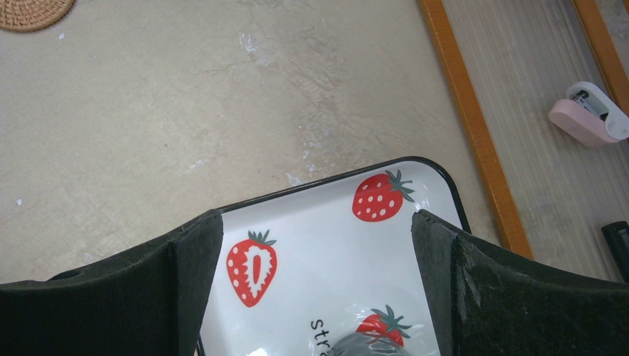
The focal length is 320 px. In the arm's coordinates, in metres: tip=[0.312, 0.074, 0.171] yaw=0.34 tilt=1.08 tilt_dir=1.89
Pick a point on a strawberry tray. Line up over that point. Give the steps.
Strawberry tray: at (317, 279)
Spot straight below the gripper: (310, 229)
Gap right in the picture ≈ 0.008 m
Gap up in the picture ≈ -0.047 m
Picture right, in the arm's axes = (cos(yaw), sin(yaw)) = (cos(0.34), sin(0.34)) = (0.943, 0.333)
Picture up, in the arm's axes = (-sin(yaw), cos(yaw)) = (-0.333, 0.943)
Move = gap right × picture right + gap up × picture up = 0.008 × (0.943, 0.333) + (-0.047) × (-0.333, 0.943) = (0.023, -0.042) m
Goal = tip + move = (0.312, 0.074) + (0.023, -0.042) = (0.335, 0.032) m
Distance to move = √(0.023² + (-0.042)²) = 0.048 m
Lined up to begin with (within 0.02 m)? 0.048 ≥ 0.02, so no
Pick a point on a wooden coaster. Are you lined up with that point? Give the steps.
Wooden coaster: at (27, 15)
Spot straight below the gripper: (310, 229)
Gap right in the picture ≈ -0.279 m
Gap up in the picture ≈ 0.204 m
Picture right, in the arm's axes = (cos(yaw), sin(yaw)) = (cos(0.34), sin(0.34)) = (0.943, 0.333)
Picture up, in the arm's axes = (-sin(yaw), cos(yaw)) = (-0.333, 0.943)
Move = gap right × picture right + gap up × picture up = -0.279 × (0.943, 0.333) + 0.204 × (-0.333, 0.943) = (-0.331, 0.099) m
Goal = tip + move = (0.312, 0.074) + (-0.331, 0.099) = (-0.019, 0.173) m
Distance to move = √((-0.331)² + 0.099²) = 0.345 m
Lined up (within 0.02 m)? 0.345 ≥ 0.02, so no
